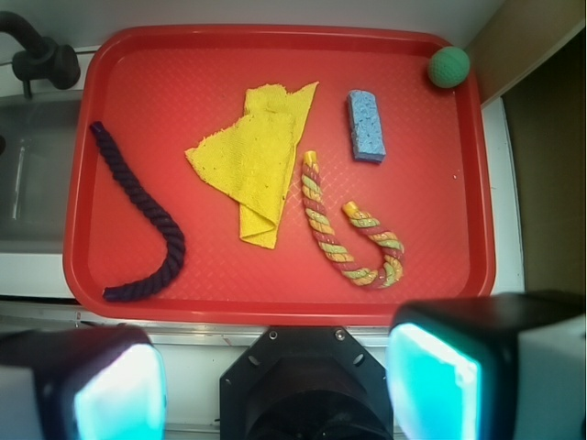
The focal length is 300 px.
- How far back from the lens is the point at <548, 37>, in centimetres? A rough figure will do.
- Roughly 21 centimetres from the viewpoint.
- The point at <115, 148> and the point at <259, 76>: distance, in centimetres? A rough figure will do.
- Somewhere around 16 centimetres.
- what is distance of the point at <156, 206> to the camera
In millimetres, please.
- 288 millimetres, roughly.
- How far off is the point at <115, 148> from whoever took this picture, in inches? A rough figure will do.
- Its depth is about 12 inches.
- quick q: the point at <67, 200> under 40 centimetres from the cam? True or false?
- true
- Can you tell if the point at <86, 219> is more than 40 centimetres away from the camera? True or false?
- false
